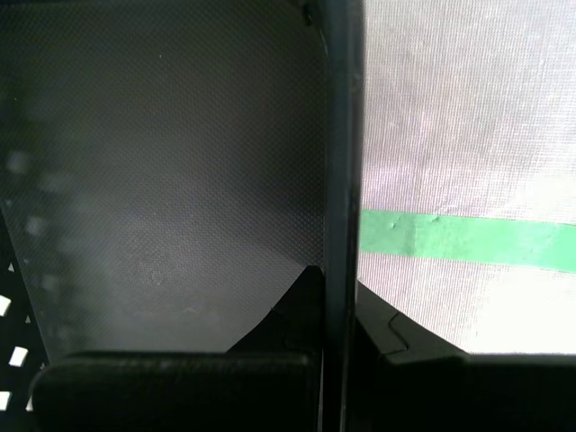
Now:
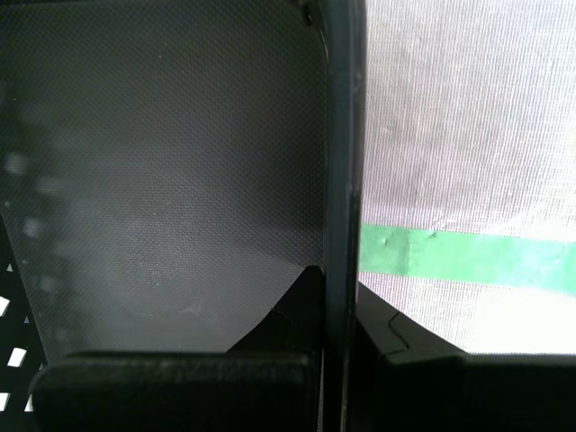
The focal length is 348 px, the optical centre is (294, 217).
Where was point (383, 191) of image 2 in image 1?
[391, 180]
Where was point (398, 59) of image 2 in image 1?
[403, 61]
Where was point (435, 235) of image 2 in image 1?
[438, 219]
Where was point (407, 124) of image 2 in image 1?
[412, 119]
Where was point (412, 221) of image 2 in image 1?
[417, 207]
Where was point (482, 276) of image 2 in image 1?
[481, 255]
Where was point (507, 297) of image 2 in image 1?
[503, 274]
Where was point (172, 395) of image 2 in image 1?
on the gripper
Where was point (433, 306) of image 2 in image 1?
[437, 283]
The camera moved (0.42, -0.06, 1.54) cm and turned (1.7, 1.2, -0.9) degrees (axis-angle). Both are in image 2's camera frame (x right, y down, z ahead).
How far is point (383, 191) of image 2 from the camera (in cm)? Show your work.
In image 1: (391, 180)
Lens distortion: small
With the camera's turn undone = (391, 180) rotated by (-1.7, -1.2, 0.9) degrees = (383, 192)
Shift in y = 192 - 191 = 1 px, too small to triangulate
Depth ≈ 12.9 cm
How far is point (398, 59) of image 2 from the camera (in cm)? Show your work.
In image 1: (403, 61)
Lens distortion: small
With the camera's turn undone = (403, 61) rotated by (-1.7, -1.2, 0.9) degrees = (396, 76)
Shift in y = 76 - 59 = 17 px
Pixels from centre = 76 - 217 = -141 px
Depth = (focal length · move down - pixels from centre · move ahead) / shift = (348 · (-0.06) - (-141) · 1.54) / 17 = (-20.88 - (-217.14)) / 17 = 196.26 / 17 = 11.5 cm
